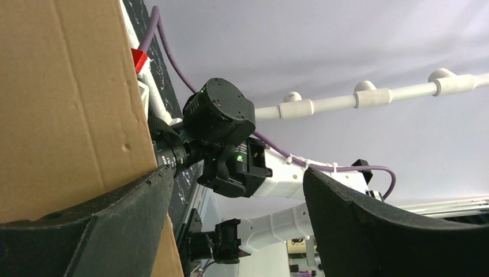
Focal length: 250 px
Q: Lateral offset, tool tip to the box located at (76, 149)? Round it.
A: Something like 0.07 meters left.
